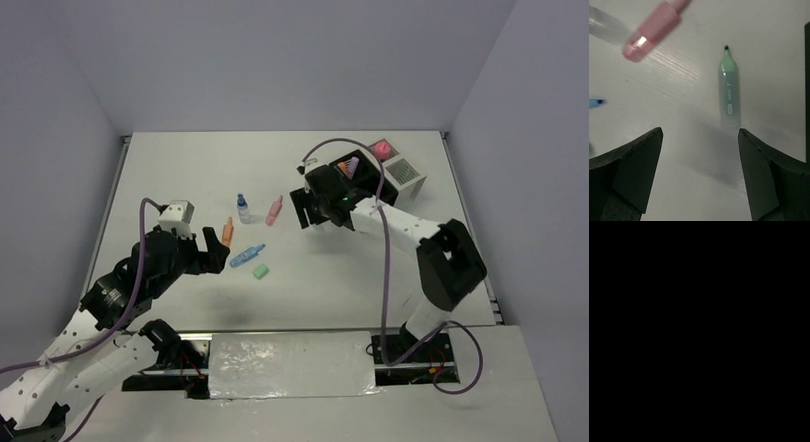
How far off is the pale green highlighter at (728,92) from whoever took this picture (m)? About 0.225 metres.
Which is farther away in this picture, the point at (666,107) or the point at (630,179)? The point at (666,107).
Distance between the pale green highlighter at (728,92) and the point at (660,206) please
Give it in m. About 0.190 metres.
Camera-to-point at (622,77) range (m)? About 0.240 metres.
Which one is more distant from the lens: the point at (660,206) or the point at (589,24)? The point at (660,206).
I'd like the distance from the camera to the point at (737,168). Give it in m. About 0.245 metres.
